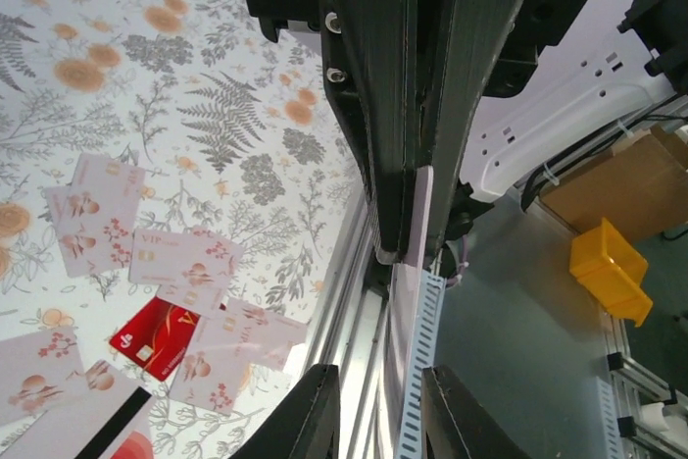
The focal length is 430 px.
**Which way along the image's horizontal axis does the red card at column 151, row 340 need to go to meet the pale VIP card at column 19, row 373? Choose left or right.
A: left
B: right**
A

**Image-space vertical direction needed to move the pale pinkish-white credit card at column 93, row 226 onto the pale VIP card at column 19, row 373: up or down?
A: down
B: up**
A

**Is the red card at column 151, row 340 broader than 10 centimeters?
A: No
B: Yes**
A

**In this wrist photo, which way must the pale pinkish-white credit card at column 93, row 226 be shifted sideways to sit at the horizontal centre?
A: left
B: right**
B

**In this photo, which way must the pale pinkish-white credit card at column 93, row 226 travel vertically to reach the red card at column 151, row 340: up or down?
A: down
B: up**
A

